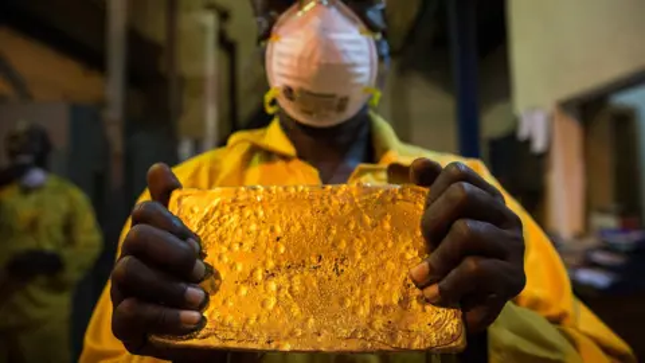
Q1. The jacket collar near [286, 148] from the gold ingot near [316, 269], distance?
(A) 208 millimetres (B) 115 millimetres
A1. A

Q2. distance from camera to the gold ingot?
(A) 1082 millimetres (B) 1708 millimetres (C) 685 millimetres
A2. C

